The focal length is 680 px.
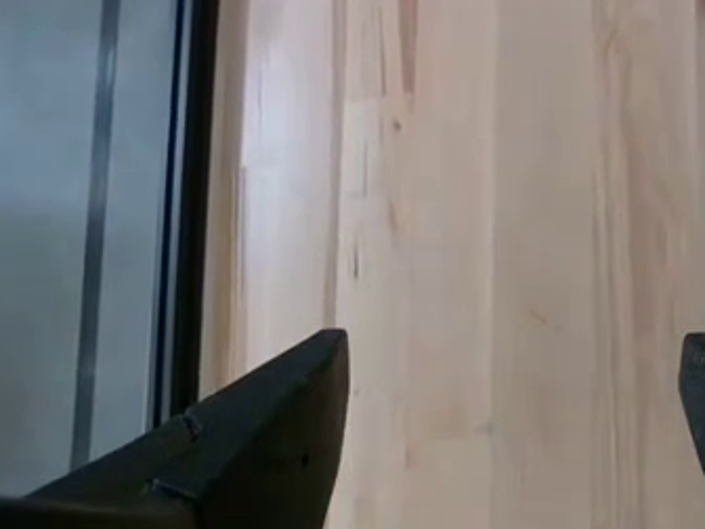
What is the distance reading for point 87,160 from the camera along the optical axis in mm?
1956

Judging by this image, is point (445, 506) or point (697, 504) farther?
point (445, 506)

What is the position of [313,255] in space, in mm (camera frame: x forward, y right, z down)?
(368, -19, -5)

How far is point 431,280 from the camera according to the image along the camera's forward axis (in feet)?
1.065

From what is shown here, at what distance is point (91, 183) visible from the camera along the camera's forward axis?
193.3 centimetres

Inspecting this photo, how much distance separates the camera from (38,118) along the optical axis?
6.899ft

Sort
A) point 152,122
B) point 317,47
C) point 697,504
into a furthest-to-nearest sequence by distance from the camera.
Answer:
point 152,122, point 317,47, point 697,504

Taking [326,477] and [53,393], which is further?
[53,393]

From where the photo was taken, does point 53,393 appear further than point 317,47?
Yes

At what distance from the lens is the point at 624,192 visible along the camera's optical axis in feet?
0.897

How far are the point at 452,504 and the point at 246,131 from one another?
234 mm

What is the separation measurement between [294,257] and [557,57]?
6.71 inches

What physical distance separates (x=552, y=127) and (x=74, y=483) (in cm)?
26.8

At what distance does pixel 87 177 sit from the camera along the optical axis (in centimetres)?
194.3

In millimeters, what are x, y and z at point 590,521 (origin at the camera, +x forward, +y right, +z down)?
(271, 99, 107)

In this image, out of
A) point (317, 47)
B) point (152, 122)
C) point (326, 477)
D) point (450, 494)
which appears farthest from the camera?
point (152, 122)

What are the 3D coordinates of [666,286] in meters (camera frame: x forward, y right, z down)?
(0.261, 0.127, 0.009)

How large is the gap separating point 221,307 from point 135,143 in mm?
1552

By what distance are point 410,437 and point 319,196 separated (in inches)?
5.28

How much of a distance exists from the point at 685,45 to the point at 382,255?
16.9cm

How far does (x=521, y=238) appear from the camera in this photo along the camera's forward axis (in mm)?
300

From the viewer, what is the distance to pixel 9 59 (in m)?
2.219

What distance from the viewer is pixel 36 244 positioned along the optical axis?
2.047 meters
